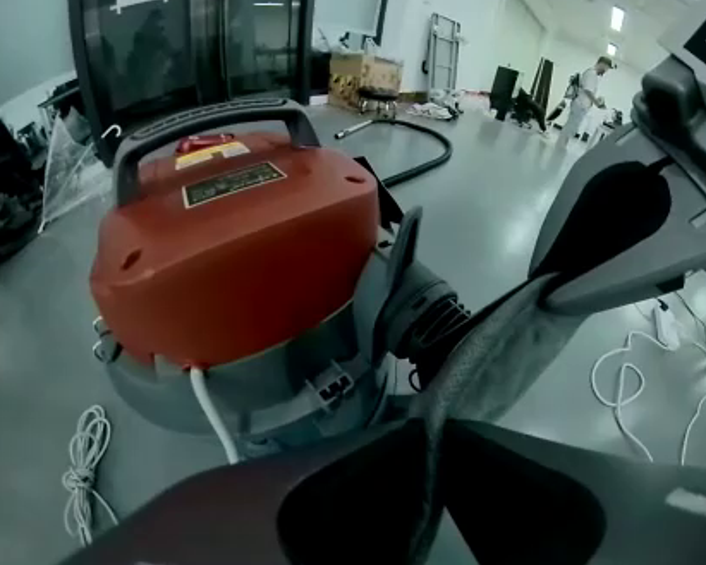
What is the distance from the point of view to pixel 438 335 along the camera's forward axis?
0.135 meters

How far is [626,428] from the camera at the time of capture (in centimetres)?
33.3

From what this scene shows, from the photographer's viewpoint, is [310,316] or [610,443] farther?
[610,443]

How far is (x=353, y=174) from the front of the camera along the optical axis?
0.161 m

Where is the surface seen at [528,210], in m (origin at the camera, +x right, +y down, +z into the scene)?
(0.808, -0.363, 1.020)

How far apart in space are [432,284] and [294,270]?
3.11 inches

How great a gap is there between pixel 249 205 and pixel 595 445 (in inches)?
27.89

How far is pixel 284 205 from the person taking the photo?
0.428 feet

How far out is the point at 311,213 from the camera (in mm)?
126

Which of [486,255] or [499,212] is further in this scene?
[499,212]

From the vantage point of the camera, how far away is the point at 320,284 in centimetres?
14.1

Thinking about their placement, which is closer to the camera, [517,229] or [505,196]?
[517,229]

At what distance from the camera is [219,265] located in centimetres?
11.0

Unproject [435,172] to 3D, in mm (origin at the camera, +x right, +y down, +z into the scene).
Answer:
(398, -573, 1230)

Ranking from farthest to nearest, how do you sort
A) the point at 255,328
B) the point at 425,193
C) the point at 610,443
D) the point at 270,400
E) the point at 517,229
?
the point at 425,193 > the point at 517,229 > the point at 610,443 > the point at 270,400 > the point at 255,328

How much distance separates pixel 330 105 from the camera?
2.260m

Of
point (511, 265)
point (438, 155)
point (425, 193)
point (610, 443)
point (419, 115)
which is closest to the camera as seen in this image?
point (610, 443)

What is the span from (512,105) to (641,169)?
553.3 cm

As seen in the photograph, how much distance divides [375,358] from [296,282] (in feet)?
0.257

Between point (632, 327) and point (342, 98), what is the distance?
8.795 ft

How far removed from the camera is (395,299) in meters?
0.148

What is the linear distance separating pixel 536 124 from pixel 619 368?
241.44 inches

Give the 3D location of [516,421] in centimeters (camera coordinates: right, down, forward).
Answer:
(31.6, 28.8, 41.1)
